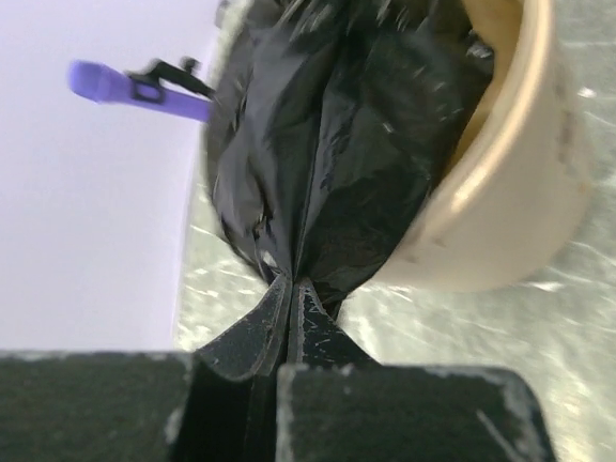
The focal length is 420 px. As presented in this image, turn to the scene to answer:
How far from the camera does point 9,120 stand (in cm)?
62.0

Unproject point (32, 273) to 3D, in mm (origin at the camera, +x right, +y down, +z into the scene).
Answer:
(-409, 63, 621)

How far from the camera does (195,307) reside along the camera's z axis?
0.721 meters

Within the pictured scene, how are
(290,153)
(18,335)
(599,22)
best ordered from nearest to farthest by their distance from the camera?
(290,153)
(599,22)
(18,335)

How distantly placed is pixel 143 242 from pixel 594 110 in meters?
0.688

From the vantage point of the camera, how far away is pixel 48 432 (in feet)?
0.101

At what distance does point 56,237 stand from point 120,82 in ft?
0.913

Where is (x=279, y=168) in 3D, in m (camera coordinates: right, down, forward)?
(-0.011, -0.025, 0.168)

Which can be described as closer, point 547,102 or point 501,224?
point 547,102

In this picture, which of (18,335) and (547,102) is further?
(18,335)

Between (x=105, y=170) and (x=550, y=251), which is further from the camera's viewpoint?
(x=105, y=170)

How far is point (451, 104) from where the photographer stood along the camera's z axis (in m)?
0.197

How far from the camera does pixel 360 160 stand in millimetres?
174

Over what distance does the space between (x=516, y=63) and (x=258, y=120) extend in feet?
0.376

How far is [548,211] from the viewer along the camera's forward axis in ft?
0.892

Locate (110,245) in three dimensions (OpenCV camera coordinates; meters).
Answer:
(-0.336, 0.025, 0.713)

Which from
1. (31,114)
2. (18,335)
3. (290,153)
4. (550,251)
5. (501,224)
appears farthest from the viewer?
(31,114)

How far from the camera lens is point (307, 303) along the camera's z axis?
113 millimetres

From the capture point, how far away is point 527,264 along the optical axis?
336 millimetres

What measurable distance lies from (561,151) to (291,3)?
17.0 centimetres

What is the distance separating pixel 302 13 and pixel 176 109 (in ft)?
1.436

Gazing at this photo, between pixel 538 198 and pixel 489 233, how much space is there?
4.1 cm

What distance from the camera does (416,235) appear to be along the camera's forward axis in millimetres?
200
